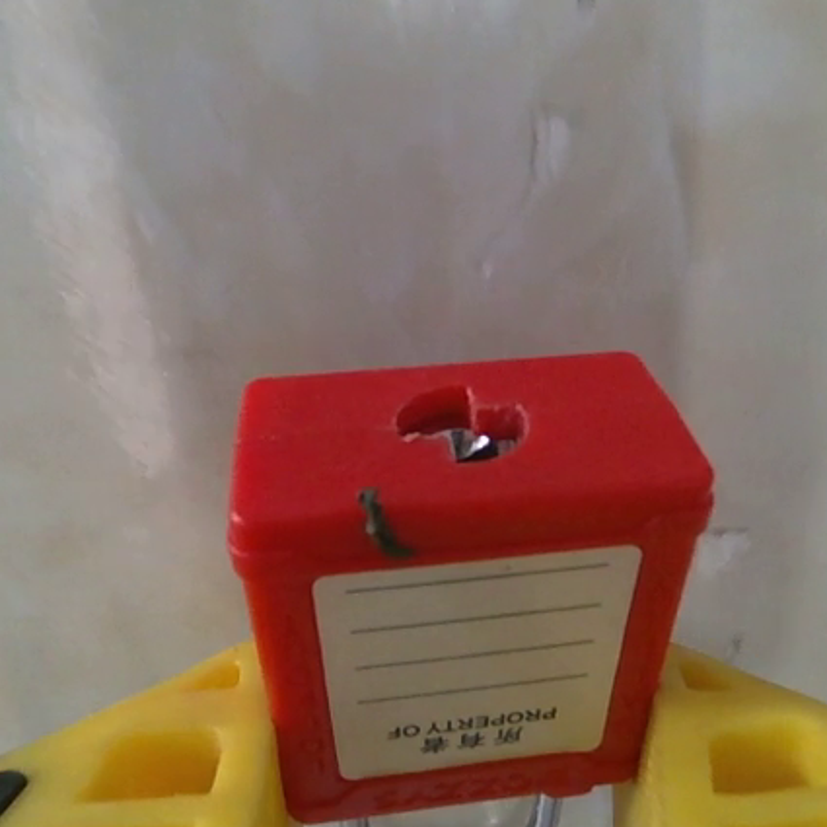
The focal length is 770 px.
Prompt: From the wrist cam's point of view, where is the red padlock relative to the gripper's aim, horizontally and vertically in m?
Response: Adjust 0.002 metres to the right and 0.034 metres up.

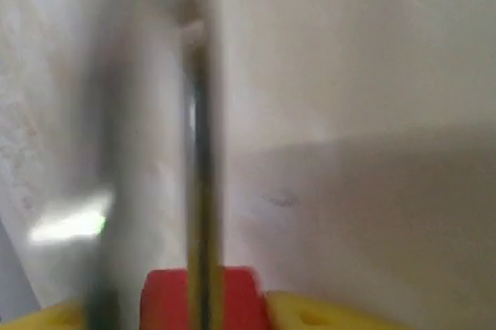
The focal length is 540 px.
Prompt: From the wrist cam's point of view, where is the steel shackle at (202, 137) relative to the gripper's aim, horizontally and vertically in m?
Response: Adjust 0.002 metres to the right and 0.024 metres up.

